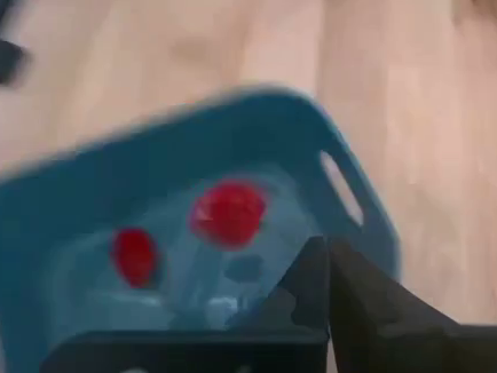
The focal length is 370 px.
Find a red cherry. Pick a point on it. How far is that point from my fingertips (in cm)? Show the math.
Where the fingertips would meet: pixel (329, 248), depth ≈ 10.9 cm
Red cherry: pixel (133, 255), depth ≈ 17.6 cm
Ahead = object depth - fingertip depth = 17.6 - 10.9 = 6.7 cm
Right of the fingertips ≈ -8.6 cm
Down from the fingertips ≈ 1.5 cm
Straight-line distance = √(ahead² + right² + down²) = √(6.7² + (-8.6)² + 1.5²) = 11.0 cm
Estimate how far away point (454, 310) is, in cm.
18.7
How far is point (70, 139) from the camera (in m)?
0.21
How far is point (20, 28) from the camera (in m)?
0.23
